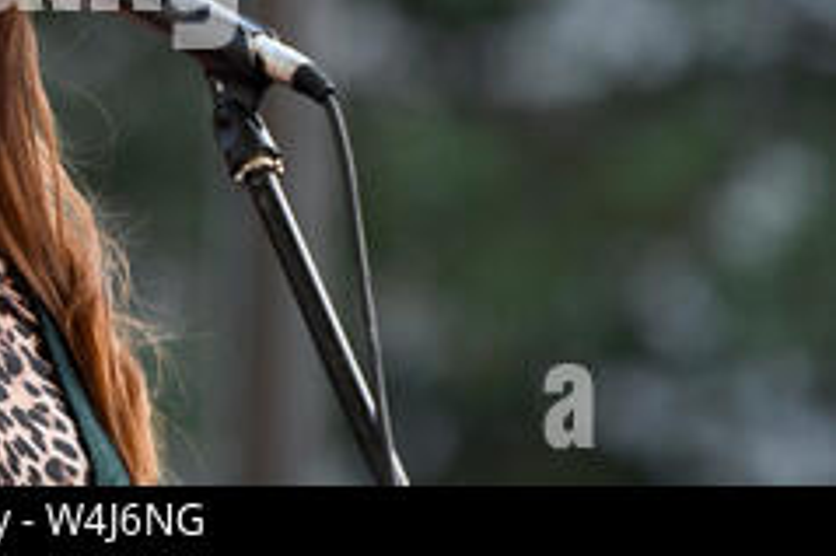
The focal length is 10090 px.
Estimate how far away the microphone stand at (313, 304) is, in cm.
512.6
